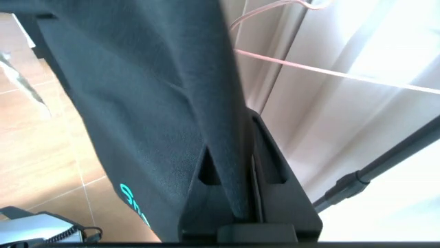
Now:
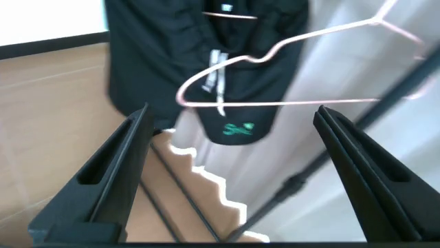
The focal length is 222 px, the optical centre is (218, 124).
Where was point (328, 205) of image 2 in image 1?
[388, 214]
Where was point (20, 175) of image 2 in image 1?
[79, 154]
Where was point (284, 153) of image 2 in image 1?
[336, 150]
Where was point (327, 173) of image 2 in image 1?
[390, 176]
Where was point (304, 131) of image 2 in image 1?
[363, 125]
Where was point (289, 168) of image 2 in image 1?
[341, 167]
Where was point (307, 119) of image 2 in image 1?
[369, 111]
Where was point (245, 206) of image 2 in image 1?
hidden
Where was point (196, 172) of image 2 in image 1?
hidden
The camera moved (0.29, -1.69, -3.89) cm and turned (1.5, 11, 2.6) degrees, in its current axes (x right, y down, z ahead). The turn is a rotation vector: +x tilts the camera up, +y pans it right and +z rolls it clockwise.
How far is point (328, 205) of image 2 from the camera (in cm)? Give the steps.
Match in image 1: (388, 214)
Lens distortion: small
With the camera's turn undone = (388, 214) rotated by (-1.5, -11, -2.6) degrees = (333, 204)
Disparity in x = 333 − 328 = 5 px, too small to triangulate
Depth ≈ 78.2 cm
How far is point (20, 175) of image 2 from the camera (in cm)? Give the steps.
Match in image 1: (79, 154)
Lens distortion: small
With the camera's turn undone = (79, 154) rotated by (-1.5, -11, -2.6) degrees = (12, 174)
Disparity in x = 12 − 20 = -8 px, too small to triangulate
Depth ≈ 102.9 cm
